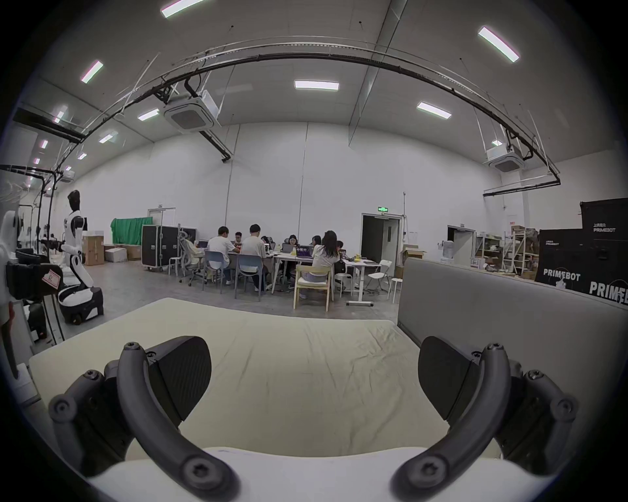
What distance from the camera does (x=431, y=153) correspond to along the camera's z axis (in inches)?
239.19

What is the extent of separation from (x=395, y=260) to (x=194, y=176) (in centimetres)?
826.0

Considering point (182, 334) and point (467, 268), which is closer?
point (467, 268)

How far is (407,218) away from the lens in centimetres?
618.7

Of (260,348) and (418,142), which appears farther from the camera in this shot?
(418,142)

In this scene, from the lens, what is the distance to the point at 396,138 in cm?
601.2

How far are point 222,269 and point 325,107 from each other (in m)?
5.87

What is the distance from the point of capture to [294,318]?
1343 millimetres

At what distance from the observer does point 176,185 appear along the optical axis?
585.1 cm

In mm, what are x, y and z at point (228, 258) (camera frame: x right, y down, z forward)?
(-1675, 136, 3415)

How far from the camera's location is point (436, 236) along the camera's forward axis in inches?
246.76

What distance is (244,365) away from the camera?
713 mm

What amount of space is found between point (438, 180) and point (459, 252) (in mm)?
3564

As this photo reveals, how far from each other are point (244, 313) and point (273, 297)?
2.10m

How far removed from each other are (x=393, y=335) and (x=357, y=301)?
2.20 meters

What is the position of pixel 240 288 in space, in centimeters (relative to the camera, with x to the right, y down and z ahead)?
(-158.4, 79.6, 376.5)

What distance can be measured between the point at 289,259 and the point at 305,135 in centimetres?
501.3

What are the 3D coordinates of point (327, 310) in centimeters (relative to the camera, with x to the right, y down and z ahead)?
(21.3, 94.5, 287.5)

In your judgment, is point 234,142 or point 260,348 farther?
point 234,142

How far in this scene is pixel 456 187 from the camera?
619.7cm

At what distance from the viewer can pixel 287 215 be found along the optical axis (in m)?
6.04

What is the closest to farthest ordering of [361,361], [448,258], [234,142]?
[361,361]
[448,258]
[234,142]

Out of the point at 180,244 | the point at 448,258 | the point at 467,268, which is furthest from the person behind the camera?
the point at 448,258
